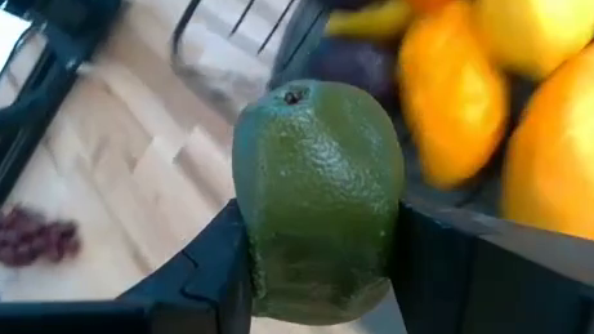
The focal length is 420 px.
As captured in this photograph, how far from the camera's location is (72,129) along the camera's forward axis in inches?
19.92

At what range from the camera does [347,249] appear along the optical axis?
0.296 feet

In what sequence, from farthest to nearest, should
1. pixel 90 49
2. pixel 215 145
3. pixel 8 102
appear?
pixel 8 102 > pixel 90 49 > pixel 215 145

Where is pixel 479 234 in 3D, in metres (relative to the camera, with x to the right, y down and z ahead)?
(0.028, 0.010, 0.067)

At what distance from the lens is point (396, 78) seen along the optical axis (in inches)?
10.33

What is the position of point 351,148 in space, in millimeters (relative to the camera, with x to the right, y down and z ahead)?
(11, -4, 86)

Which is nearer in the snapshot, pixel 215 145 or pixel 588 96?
pixel 588 96

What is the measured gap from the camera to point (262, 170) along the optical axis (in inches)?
3.39

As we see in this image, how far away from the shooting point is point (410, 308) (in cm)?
8.5

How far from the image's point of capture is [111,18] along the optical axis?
19.45 inches

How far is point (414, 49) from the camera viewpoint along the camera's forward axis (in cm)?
25.0

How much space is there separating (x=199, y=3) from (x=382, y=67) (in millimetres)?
256

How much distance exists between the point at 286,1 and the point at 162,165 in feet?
0.657

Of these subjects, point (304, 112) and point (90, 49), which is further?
point (90, 49)

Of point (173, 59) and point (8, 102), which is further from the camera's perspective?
point (8, 102)

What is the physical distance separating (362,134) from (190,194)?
1.069 ft

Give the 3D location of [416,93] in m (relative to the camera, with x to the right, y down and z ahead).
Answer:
(0.070, -0.043, 0.245)

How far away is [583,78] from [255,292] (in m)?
0.194

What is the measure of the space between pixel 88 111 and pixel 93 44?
83 mm

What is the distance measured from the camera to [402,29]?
26.9 centimetres

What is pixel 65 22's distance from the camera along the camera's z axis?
18.32 inches

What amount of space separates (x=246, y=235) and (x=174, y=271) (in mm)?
22

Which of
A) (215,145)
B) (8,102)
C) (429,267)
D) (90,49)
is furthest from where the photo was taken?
(8,102)
